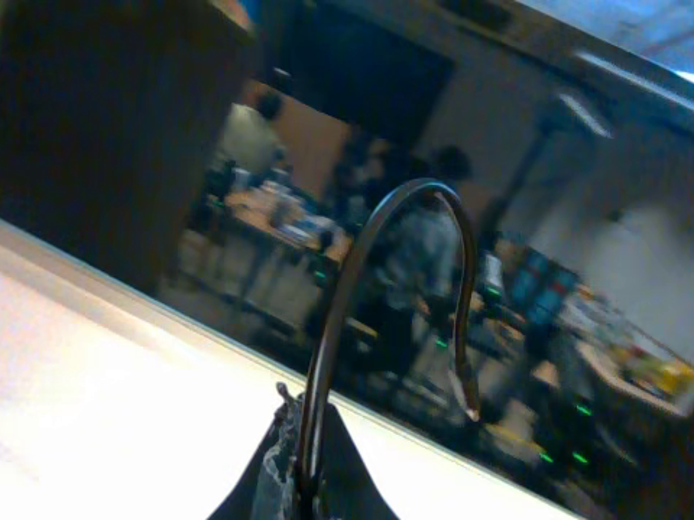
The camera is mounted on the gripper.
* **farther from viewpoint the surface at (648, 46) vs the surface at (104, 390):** surface at (648, 46)
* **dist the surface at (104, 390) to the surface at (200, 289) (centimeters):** 196
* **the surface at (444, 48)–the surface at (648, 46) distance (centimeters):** 95
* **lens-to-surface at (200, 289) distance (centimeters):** 241
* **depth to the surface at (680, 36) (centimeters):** 229
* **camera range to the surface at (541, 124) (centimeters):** 252
